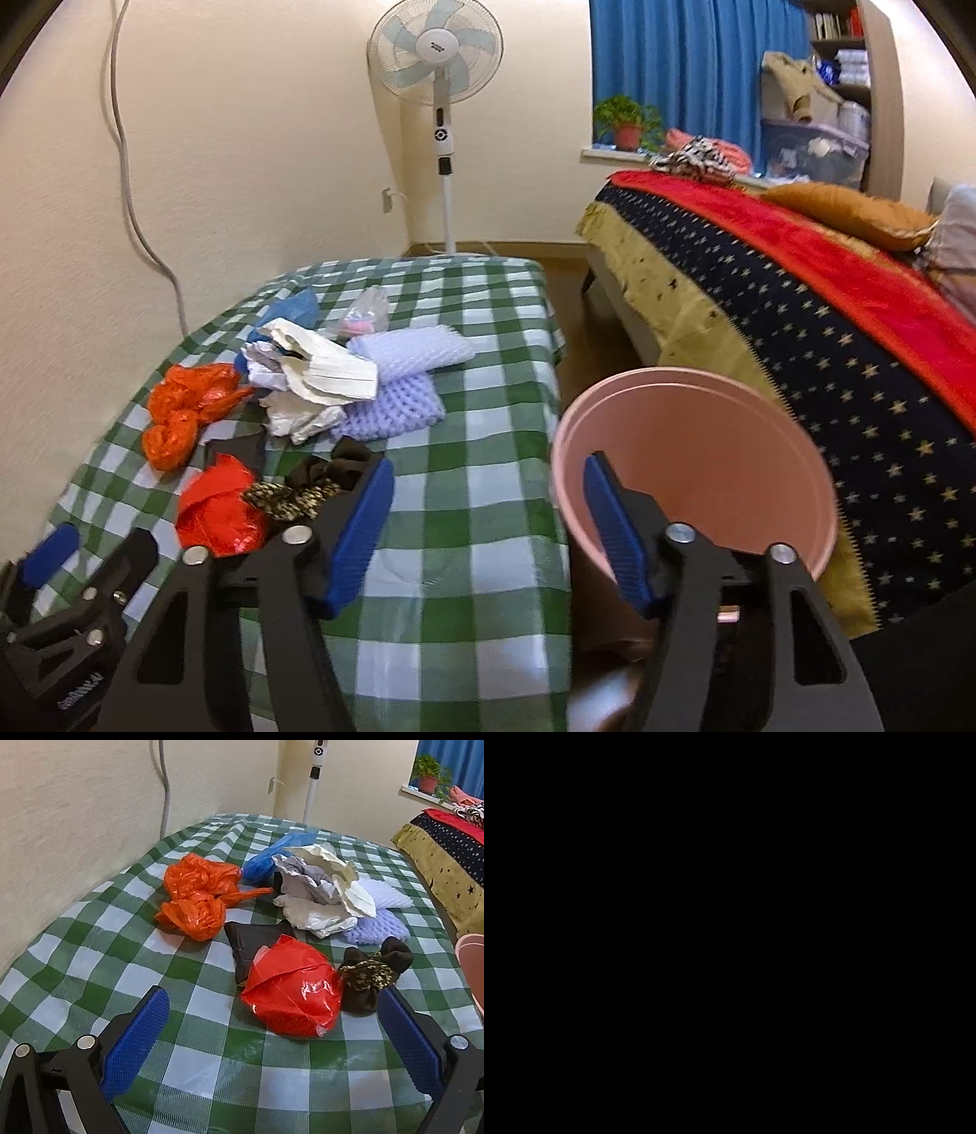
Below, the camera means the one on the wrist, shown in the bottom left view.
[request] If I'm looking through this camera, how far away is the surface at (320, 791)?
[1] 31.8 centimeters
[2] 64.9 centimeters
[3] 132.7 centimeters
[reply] [3]
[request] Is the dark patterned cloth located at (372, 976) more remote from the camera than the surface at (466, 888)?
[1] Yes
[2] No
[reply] [2]
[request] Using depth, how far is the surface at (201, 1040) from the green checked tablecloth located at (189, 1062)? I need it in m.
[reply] 0.019 meters
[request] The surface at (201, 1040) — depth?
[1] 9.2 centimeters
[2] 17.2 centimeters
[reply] [2]
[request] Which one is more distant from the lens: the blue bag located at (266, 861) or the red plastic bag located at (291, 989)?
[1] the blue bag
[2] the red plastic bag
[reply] [1]
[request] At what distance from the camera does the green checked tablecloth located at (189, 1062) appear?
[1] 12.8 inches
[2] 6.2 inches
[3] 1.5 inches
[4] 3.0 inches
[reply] [2]
